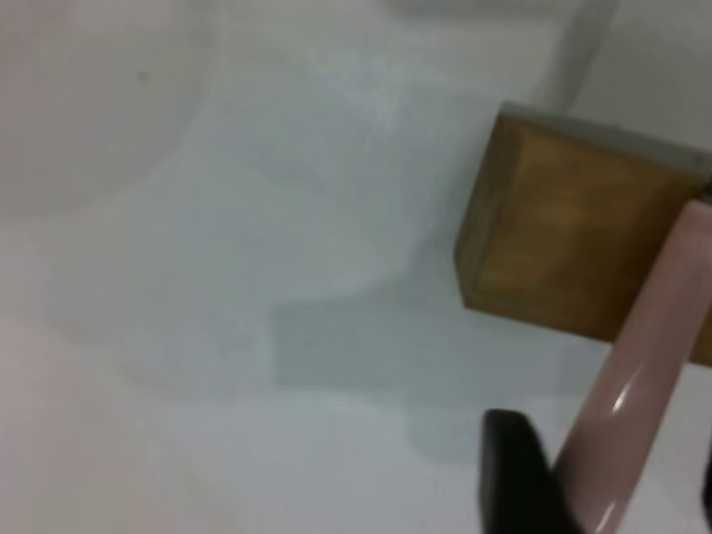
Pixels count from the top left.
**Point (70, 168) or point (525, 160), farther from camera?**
point (70, 168)

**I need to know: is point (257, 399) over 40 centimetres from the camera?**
no

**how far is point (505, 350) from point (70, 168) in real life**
10.7 centimetres

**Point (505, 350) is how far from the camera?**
15.8 centimetres

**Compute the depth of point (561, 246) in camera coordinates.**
11.8 centimetres

